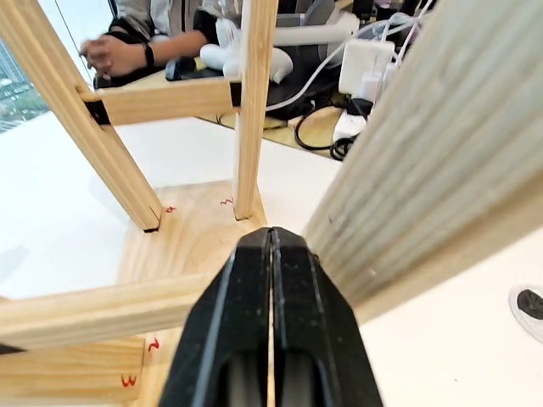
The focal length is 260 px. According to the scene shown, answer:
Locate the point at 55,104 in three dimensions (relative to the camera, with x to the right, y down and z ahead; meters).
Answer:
(-0.148, -0.079, 0.176)

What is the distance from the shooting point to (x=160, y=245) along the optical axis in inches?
10.32

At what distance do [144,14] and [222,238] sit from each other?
1039mm

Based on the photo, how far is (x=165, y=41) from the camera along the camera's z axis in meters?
0.77

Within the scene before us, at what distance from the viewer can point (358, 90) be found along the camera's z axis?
443 millimetres

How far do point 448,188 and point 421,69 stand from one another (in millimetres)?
31

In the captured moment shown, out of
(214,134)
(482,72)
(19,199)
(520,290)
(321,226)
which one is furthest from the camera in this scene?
(214,134)

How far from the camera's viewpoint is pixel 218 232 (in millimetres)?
265

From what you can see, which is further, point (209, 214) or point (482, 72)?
point (209, 214)

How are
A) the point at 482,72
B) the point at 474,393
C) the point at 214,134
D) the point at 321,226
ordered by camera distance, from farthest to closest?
the point at 214,134
the point at 474,393
the point at 321,226
the point at 482,72

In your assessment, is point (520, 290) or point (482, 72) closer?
point (482, 72)

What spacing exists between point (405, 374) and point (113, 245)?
0.945 feet

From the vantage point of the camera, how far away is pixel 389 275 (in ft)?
0.27

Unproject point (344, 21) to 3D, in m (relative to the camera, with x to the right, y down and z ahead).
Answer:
(0.143, -0.386, 0.501)

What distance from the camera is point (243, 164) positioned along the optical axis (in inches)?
9.37

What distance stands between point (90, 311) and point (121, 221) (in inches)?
8.60

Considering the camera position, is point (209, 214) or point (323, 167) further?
point (323, 167)

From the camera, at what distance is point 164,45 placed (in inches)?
30.17

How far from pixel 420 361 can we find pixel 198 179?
0.30 metres

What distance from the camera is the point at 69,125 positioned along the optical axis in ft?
0.61

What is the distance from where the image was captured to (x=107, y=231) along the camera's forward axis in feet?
0.92

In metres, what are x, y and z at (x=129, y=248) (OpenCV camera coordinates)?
(-0.145, 0.030, 0.265)

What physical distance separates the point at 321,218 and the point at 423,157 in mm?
41
